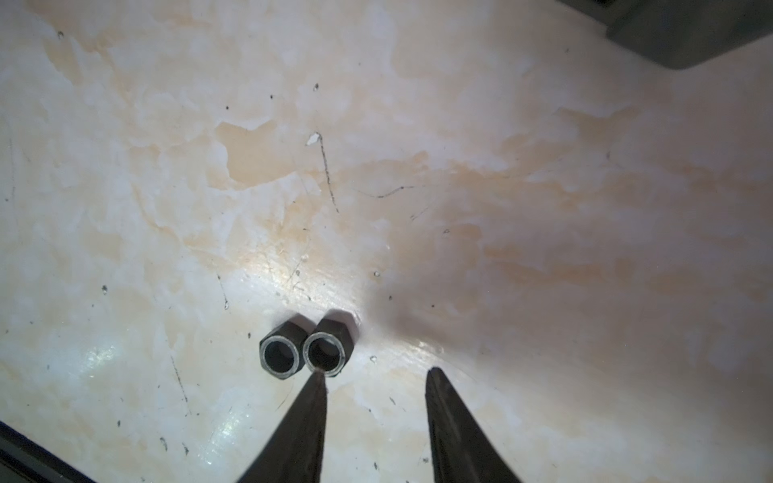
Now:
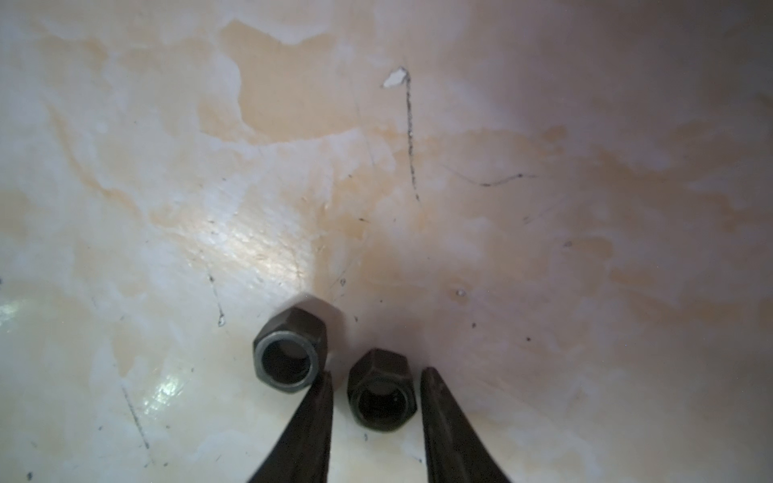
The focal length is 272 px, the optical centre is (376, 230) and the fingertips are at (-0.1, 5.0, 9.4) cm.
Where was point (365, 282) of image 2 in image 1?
[312, 271]
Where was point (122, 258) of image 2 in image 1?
[169, 268]
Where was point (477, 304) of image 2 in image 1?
[390, 281]
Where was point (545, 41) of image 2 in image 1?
[401, 101]
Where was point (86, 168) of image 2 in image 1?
[150, 216]
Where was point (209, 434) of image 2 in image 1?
[223, 390]
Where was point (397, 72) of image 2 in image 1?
[314, 135]
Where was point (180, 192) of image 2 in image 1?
[199, 224]
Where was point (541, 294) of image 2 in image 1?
[435, 270]
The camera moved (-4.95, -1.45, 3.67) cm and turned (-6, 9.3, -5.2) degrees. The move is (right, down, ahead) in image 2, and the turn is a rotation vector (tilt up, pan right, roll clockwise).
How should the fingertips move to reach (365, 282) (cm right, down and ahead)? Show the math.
Match in image 1: (312, 271)
Lens distortion: small
Without the rotation = (312, 271) rotated by (6, -9.3, 5.2) degrees = (262, 235)
Disparity in x = 262 − 365 = -103 px
Pixels from centre = 262 − 376 = -114 px
Depth = (focal length × move right − pixels from centre × move ahead) ÷ disparity = (272 × (-4.95) − (-114) × 3.67) ÷ (-103) = (-1346.4 − (-418.38)) ÷ (-103) = -928.02 ÷ (-103) = 9.0 cm
Right of the camera = (x − centre x) × depth ÷ focal length = (365 − 376) × 9.0 ÷ 272 = -0.4 cm
Down from the camera = (y − centre y) × depth ÷ focal length = (282 − 230) × 9.0 ÷ 272 = 1.7 cm
From the fingertips = (right, down, depth) − fingertips = (-0.4, 1.7, 9.0) − (-0.1, 5.0, 9.4) = (-0.3, -3.3, -0.4) cm
Between the fingers? no
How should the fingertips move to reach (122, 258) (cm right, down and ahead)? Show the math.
Match in image 1: (169, 268)
Lens distortion: small
Without the rotation = (169, 268) rotated by (6, -9.3, 5.2) degrees = (89, 219)
Disparity in y = 219 − 258 = -39 px
Pixels from centre = 219 − 230 = -11 px
Depth = (focal length × move down − pixels from centre × move ahead) ÷ disparity = (272 × (-1.45) − (-11) × 3.67) ÷ (-39) = (-394.4 − (-40.37)) ÷ (-39) = -354.03 ÷ (-39) = 9.1 cm
Right of the camera = (x − centre x) × depth ÷ focal length = (122 − 376) × 9.1 ÷ 272 = -8.5 cm
Down from the camera = (y − centre y) × depth ÷ focal length = (258 − 230) × 9.1 ÷ 272 = 0.9 cm
From the fingertips = (right, down, depth) − fingertips = (-8.5, 0.9, 9.1) − (-0.1, 5.0, 9.4) = (-8.4, -4.1, -0.3) cm
Between the fingers? no
